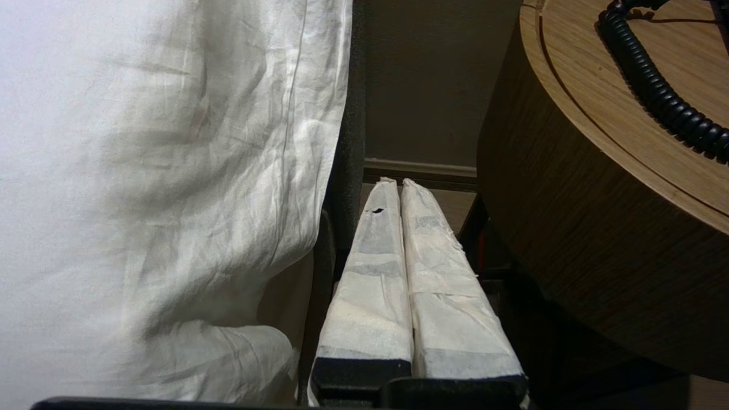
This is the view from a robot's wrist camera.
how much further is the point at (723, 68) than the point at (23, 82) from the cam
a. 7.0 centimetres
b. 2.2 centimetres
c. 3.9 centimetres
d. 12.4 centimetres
d.

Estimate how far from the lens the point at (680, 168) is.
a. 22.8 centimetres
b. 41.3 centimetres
a.

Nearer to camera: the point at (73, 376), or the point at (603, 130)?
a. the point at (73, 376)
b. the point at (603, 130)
a.

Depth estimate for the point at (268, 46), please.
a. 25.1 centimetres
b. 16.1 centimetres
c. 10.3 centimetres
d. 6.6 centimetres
a.

